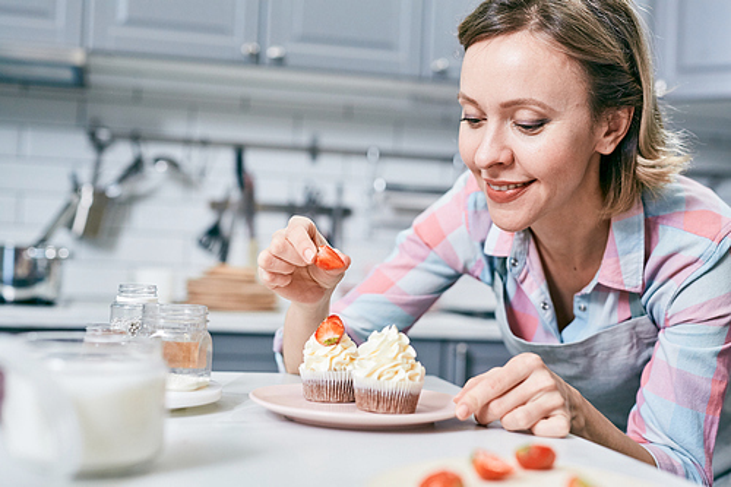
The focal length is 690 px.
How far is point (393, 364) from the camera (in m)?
0.851
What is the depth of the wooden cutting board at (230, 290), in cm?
231.1
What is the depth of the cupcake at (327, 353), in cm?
91.1
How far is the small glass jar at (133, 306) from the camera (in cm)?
91.7
